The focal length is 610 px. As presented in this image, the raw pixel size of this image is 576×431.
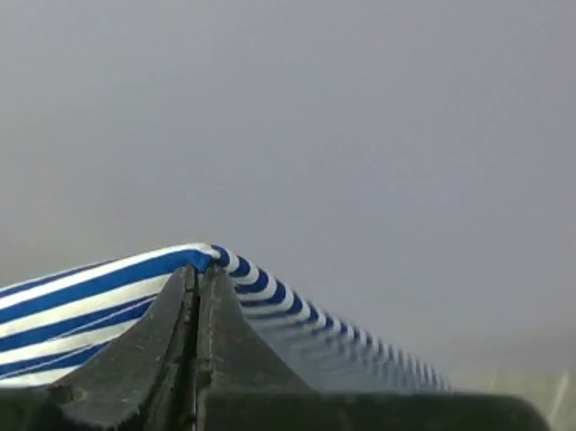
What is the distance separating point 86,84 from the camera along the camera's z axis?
1.603ft

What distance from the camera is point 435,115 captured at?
43.5 cm

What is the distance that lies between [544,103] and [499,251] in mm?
160

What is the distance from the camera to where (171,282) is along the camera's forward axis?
0.129 m

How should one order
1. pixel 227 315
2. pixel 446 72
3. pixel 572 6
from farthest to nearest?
pixel 446 72
pixel 572 6
pixel 227 315

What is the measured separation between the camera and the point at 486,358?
666 millimetres

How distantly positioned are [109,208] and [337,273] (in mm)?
244

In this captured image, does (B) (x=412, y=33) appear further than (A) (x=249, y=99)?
No

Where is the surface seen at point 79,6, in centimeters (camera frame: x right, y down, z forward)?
(-15.2, -15.3, 42.9)

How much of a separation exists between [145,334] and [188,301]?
0.066 ft

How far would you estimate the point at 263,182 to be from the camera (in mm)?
531

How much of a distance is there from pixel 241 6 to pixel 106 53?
0.124 meters

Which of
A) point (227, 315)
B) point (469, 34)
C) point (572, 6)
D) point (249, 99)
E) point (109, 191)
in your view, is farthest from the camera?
point (109, 191)

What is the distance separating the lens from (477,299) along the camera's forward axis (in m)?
0.592

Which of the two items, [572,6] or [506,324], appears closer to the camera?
[572,6]

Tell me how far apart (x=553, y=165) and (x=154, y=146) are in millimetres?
315

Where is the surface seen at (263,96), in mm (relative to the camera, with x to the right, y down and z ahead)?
(-19, -89, 457)

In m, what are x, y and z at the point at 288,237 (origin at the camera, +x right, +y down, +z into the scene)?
(-0.001, 0.021, 0.588)

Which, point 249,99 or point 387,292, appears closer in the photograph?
point 249,99

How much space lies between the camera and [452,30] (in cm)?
38.2

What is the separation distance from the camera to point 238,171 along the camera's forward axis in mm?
528

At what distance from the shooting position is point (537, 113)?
415 millimetres
